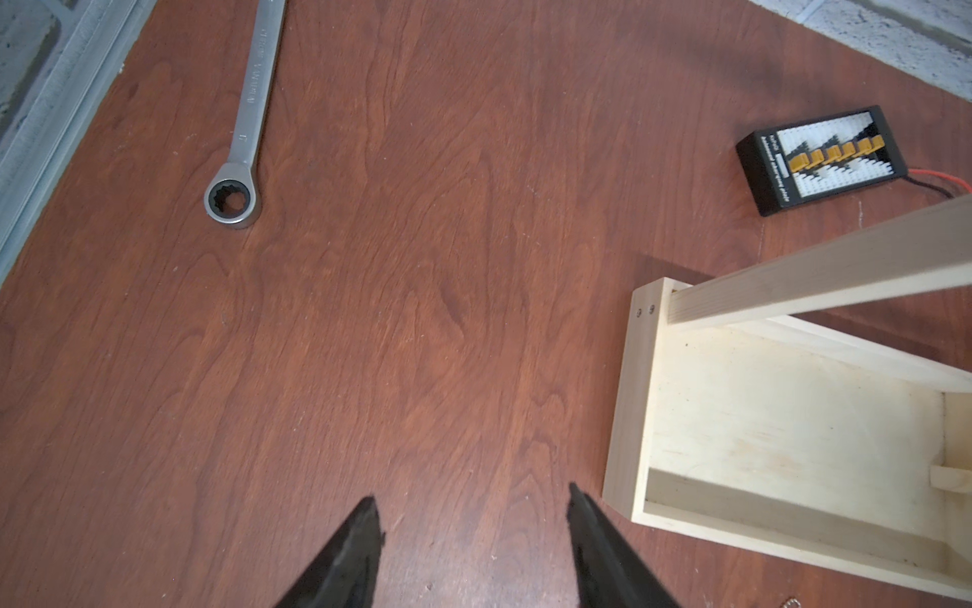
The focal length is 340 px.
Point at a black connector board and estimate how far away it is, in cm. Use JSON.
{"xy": [808, 161], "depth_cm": 29.1}
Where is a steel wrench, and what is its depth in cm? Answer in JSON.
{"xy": [234, 176], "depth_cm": 23.6}
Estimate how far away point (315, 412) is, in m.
0.230
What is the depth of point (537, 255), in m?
0.268
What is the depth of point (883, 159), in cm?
31.1
